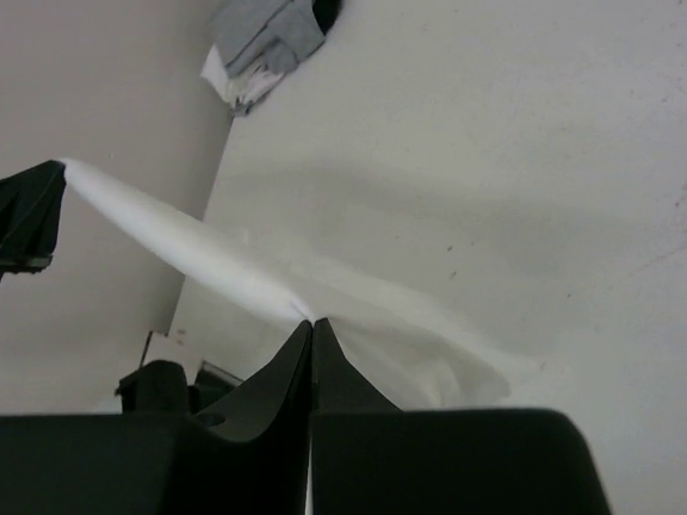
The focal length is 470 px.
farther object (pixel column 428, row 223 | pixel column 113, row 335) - Pixel column 113, row 335
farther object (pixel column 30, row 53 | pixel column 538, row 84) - Pixel column 30, row 53
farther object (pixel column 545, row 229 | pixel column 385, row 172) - Pixel column 385, row 172
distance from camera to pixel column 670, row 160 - 35.6 cm
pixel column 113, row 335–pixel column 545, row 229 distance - 73.4 cm
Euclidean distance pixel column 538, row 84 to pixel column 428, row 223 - 16.7 cm
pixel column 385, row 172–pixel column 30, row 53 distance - 58.4 cm
